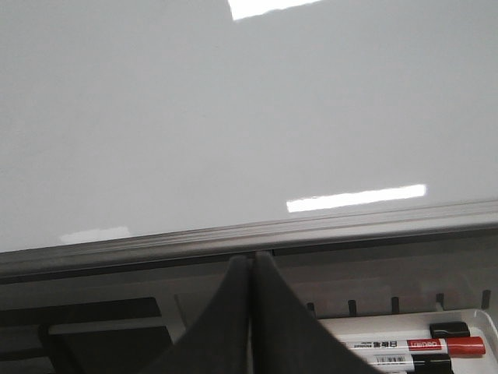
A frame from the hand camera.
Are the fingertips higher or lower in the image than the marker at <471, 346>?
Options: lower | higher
higher
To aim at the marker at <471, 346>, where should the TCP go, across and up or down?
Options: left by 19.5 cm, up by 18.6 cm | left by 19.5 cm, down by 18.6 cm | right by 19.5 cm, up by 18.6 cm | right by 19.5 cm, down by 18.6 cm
right by 19.5 cm, down by 18.6 cm
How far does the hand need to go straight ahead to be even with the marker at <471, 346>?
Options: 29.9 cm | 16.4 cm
16.4 cm
